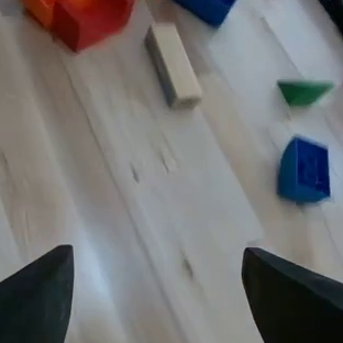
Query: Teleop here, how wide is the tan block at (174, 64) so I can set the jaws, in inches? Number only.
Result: 1.1
